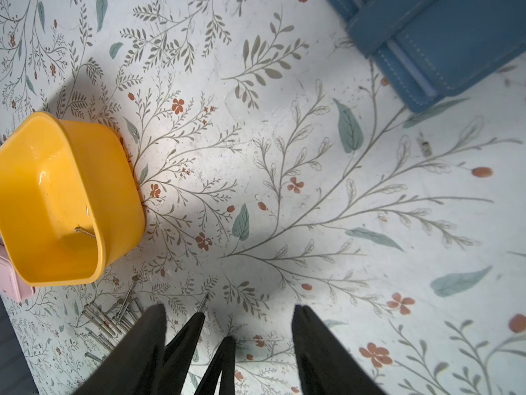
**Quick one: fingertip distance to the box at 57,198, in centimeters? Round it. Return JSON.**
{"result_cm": 38}

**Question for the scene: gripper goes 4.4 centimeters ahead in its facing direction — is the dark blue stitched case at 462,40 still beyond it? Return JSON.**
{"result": true}

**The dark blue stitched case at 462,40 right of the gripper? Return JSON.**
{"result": true}

